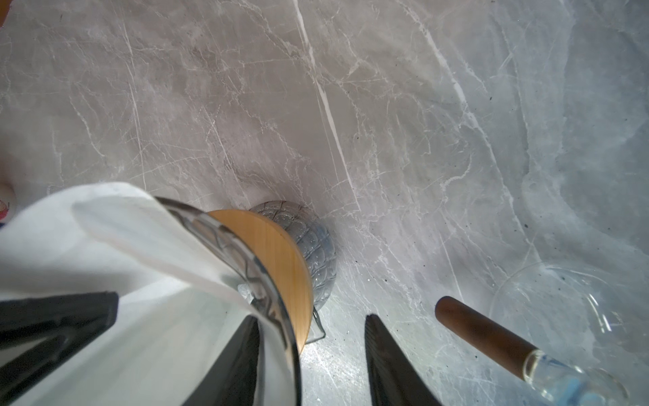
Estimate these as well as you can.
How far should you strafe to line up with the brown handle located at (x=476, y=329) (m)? Something like 0.112 metres to the right.
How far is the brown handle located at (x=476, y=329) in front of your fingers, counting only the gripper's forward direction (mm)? Roughly 39 millimetres ahead of the tips.
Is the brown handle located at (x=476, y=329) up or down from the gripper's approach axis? Shift down.
